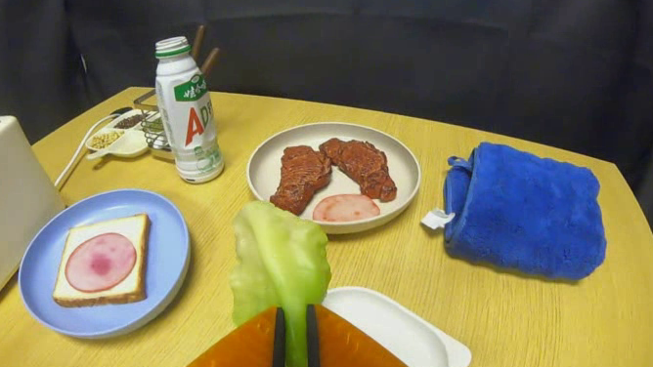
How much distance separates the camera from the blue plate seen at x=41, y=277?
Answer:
From the lens, the blue plate seen at x=41, y=277 is about 21.3 centimetres away.
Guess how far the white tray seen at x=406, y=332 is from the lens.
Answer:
The image puts the white tray seen at x=406, y=332 at a depth of 20.7 centimetres.
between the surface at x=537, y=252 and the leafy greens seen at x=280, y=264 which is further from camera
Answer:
When the surface at x=537, y=252 and the leafy greens seen at x=280, y=264 are compared by camera distance, the farther is the surface at x=537, y=252.
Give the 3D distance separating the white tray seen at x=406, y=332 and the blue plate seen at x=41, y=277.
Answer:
From the white tray seen at x=406, y=332 to the blue plate seen at x=41, y=277 it is 36.2 centimetres.
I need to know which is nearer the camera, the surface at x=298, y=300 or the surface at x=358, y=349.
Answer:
Comparing how far the surface at x=298, y=300 and the surface at x=358, y=349 are from the camera, the nearer is the surface at x=358, y=349.
